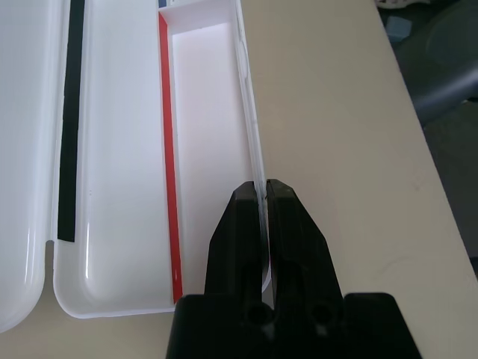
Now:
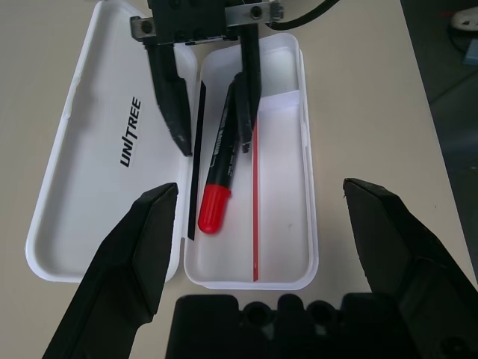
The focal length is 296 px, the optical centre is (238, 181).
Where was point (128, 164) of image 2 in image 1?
out of view
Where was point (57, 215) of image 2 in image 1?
out of view
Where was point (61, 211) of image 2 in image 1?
out of view
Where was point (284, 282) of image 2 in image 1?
hidden
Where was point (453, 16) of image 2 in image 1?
out of view
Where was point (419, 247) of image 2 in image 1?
on the gripper
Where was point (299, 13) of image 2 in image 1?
out of view
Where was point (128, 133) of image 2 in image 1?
out of view
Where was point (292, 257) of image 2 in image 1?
hidden
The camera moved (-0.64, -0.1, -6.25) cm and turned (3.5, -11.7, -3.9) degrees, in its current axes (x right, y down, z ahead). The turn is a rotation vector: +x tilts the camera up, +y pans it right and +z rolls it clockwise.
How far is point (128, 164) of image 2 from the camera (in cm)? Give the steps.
Match in image 1: out of view, so can't triangulate
Depth by eye ≈ 19.4 cm
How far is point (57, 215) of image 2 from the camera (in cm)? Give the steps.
Match in image 1: out of view, so can't triangulate
Depth by eye ≈ 15.7 cm
